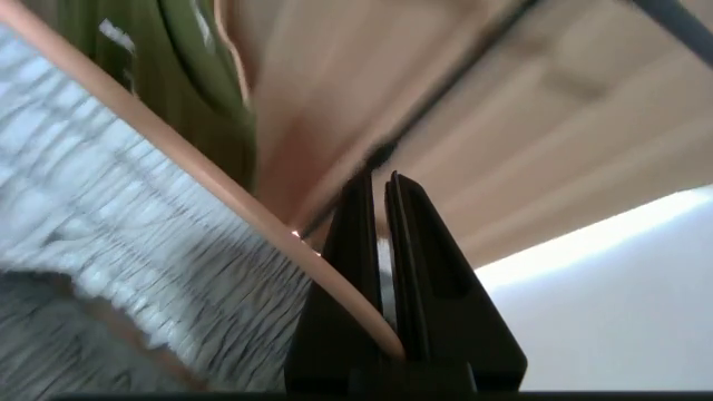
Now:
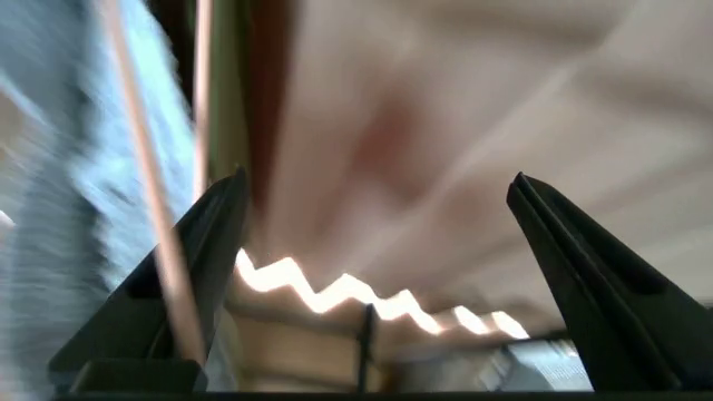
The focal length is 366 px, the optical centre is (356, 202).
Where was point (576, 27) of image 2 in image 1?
out of view
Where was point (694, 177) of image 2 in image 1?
[443, 41]
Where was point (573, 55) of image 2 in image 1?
out of view
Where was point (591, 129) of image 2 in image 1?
out of view
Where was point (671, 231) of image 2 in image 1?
[448, 104]
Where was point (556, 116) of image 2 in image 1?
out of view
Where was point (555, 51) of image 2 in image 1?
out of view
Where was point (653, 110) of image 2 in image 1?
out of view
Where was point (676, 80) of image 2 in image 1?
out of view
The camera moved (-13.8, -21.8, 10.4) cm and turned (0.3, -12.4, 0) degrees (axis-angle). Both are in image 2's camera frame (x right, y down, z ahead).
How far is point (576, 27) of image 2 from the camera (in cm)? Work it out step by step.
In image 1: out of view, so can't triangulate
Estimated depth ~ 28.3 cm
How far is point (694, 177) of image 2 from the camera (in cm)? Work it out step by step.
In image 1: (443, 41)
Lens distortion: small
Without the rotation = (443, 41) rotated by (-0.3, 12.4, 0) degrees = (532, 30)
Shift in x = 532 - 694 = -162 px
Pixels from centre = 532 - 356 = 176 px
Depth = (focal length * move right - pixels from centre * move ahead) / shift = (366 * (-13.8) - 176 * 10.4) / (-162) = (-5050.8 - 1830.4) / (-162) = -6881.2 / (-162) = 42.5 cm
